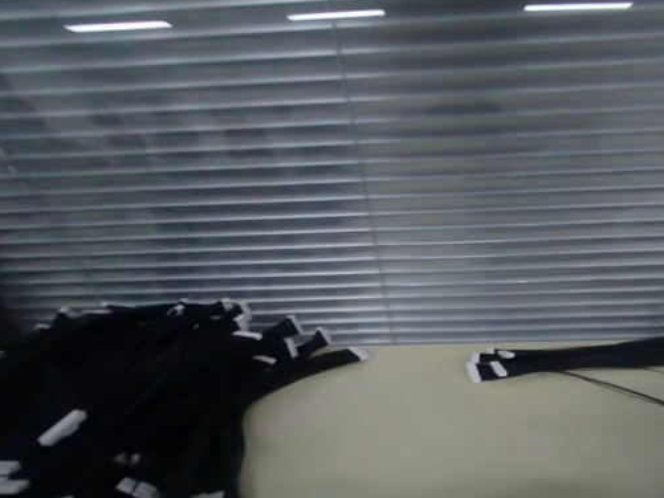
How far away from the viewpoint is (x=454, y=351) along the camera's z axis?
467 mm

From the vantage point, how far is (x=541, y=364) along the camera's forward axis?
400mm

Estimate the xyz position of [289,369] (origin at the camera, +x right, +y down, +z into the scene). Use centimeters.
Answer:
(-4.9, 17.7, 46.8)

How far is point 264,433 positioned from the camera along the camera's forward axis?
34.9 cm

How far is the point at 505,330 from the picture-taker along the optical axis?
1.629 feet

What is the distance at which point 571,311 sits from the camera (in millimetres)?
477

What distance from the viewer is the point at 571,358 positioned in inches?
15.88

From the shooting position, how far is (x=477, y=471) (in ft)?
0.814

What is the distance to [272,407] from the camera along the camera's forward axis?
0.396 meters

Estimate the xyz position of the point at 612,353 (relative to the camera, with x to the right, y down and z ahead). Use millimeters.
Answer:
(314, 145, 399)

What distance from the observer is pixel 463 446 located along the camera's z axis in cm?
27.8
